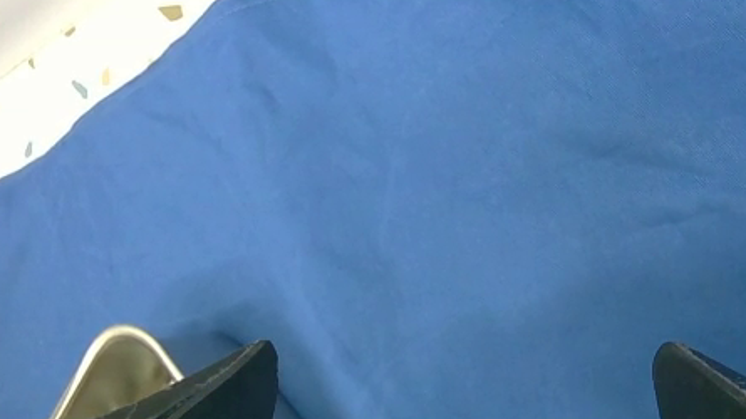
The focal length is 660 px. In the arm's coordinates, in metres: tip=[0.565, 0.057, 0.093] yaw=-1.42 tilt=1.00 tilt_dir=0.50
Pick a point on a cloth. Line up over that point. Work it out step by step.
Cloth: pixel (589, 118)
Going straight down, the gripper lands at: (563, 344)
Offset right in the picture ≈ 0.011 m
Offset up in the picture ≈ 0.069 m
Picture right, in the arm's axes = (cos(yaw), sin(yaw)) = (cos(-1.42), sin(-1.42)) = (0.150, -0.989)
Picture up, in the arm's axes = (-sin(yaw), cos(yaw)) = (0.989, 0.150)
Move = offset right * picture right + offset up * picture up = 0.011 * (0.150, -0.989) + 0.069 * (0.989, 0.150) = (0.070, -0.001) m
New position = tip + move = (0.565, 0.057) + (0.070, -0.001) = (0.635, 0.056) m
Length of the move = sqrt(0.070^2 + (-0.001)^2) = 0.070 m
Already lined up (within 0.02 m)? 0.070 >= 0.02, so no
